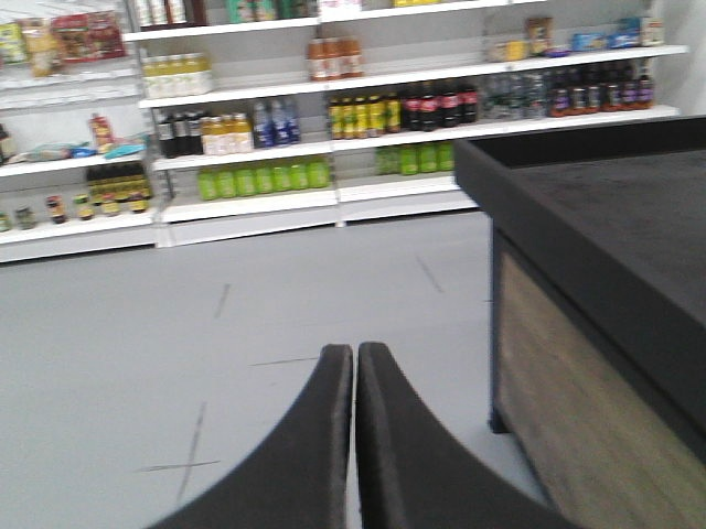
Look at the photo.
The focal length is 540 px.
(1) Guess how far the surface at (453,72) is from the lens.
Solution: 2.72 m.
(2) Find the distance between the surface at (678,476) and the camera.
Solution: 0.67 m.
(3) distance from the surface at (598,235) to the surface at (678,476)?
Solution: 0.31 m.
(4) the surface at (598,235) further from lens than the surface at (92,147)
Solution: Nope.
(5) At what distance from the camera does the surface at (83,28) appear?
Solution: 2.73 m.
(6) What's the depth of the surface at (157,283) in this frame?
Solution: 2.42 m.
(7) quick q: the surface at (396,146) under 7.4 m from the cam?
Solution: Yep.
